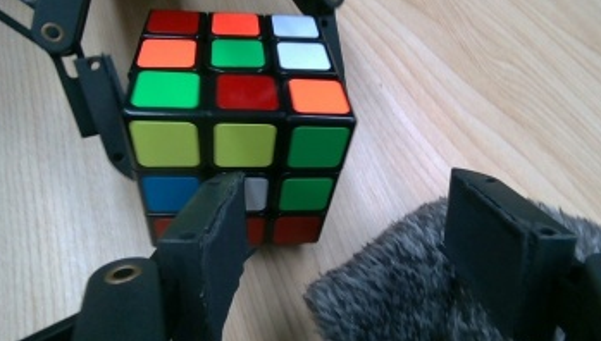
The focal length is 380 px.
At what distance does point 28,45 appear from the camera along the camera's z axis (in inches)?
6.95

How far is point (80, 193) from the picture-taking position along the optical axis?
144mm

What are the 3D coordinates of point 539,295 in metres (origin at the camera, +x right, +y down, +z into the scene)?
(0.043, 0.023, 0.066)

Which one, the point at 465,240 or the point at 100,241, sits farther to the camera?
the point at 100,241

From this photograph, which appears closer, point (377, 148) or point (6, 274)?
point (6, 274)

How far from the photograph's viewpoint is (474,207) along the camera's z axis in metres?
0.08

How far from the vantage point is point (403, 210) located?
15.7 cm

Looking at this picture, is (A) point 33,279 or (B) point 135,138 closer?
(B) point 135,138

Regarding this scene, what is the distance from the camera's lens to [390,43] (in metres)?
0.21

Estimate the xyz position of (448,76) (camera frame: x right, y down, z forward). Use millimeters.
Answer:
(82, -52, 202)

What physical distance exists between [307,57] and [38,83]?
0.14 m

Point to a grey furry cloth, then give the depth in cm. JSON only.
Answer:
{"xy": [398, 316], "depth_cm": 12.0}

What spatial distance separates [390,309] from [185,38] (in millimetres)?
101

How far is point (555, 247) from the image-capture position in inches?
2.46

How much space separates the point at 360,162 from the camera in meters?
0.17

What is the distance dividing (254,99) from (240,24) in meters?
0.03

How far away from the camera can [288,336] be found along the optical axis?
127 millimetres

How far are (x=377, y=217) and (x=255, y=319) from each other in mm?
62
